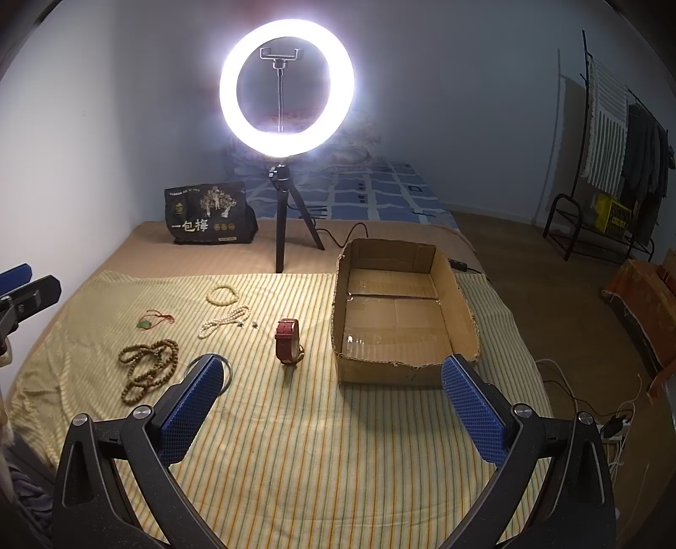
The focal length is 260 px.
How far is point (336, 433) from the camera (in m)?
0.242
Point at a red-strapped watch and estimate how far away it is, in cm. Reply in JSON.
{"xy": [290, 351], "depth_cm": 28.8}
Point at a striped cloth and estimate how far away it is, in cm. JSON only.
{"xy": [296, 460], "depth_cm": 21.5}
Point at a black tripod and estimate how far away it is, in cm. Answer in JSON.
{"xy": [280, 174], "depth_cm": 44.3}
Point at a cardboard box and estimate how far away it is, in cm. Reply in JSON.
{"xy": [402, 313], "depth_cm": 37.9}
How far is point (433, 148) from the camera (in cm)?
143.3
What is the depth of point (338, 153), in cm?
110.2
